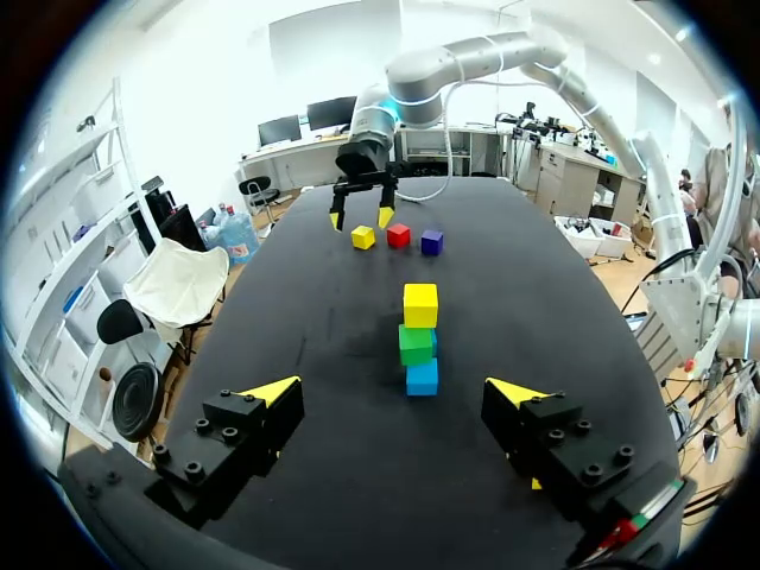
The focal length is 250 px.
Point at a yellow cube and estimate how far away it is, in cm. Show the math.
Pixel: (420, 296)
Opposite edges: (420, 284), (420, 327)
Apparent size = 327 - 284 = 43 px
Actual size ≈ 4.1 cm
Distance = focal length × actual size / apparent size = 250 × 4.1 / 43 = 23.8 cm
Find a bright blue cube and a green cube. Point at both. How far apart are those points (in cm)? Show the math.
Bright blue cube: pixel (423, 374), depth ≈ 23.3 cm
Green cube: pixel (416, 341), depth ≈ 23.0 cm
Offset across the image ≈ 3.5 cm
Depth offset = 23.3 - 23.0 = 0.3 cm
Total distance = √(offset across the image² + depth offset²) = √(3.5² + 0.3²) = 3.5 cm
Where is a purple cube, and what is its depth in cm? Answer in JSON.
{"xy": [431, 238], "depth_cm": 41.0}
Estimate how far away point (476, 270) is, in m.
0.390
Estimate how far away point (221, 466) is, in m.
0.040
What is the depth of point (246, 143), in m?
2.418
